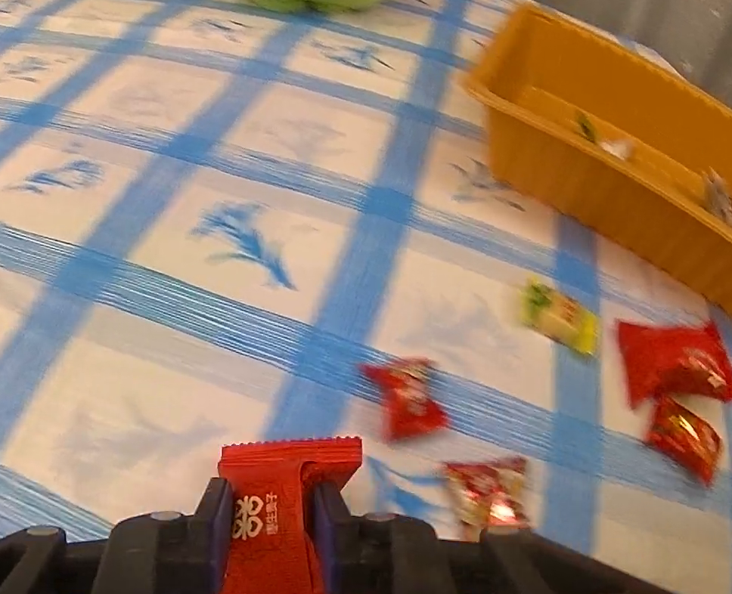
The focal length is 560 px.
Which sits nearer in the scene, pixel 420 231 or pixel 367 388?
pixel 367 388

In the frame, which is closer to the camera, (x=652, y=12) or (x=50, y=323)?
(x=50, y=323)

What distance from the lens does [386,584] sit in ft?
0.30

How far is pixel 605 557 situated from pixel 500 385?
0.298ft

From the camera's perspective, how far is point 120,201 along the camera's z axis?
0.28m

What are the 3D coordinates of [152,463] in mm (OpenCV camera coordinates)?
(-79, 62, 193)

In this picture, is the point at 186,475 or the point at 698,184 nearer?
the point at 186,475

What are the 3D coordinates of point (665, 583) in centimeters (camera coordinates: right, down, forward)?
(13.8, 11.9, 20.0)

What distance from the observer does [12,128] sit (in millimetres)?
305

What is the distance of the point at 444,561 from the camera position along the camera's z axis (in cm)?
8.2

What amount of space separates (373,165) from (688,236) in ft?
0.64

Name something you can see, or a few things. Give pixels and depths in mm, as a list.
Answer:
- blue-and-white checked tablecloth (110,270): 247 mm
- flat red foil snack packet (283,542): 132 mm

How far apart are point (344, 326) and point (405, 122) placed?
0.614ft

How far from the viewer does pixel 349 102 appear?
38.1 centimetres

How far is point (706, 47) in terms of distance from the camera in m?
0.68

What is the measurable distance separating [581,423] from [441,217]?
0.14 metres

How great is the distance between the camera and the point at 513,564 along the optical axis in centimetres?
8.0

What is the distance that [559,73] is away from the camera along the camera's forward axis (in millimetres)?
438
